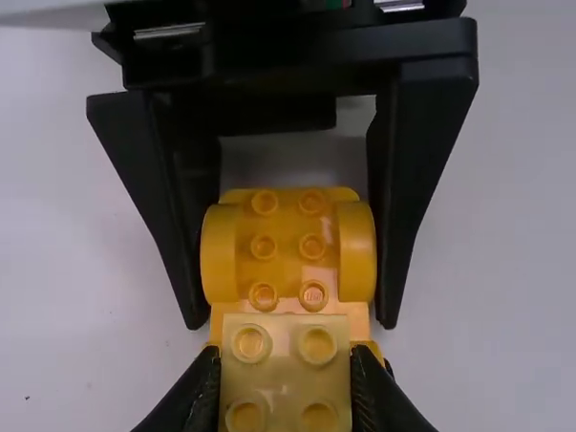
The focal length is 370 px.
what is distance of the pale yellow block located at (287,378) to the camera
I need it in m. About 0.091 m
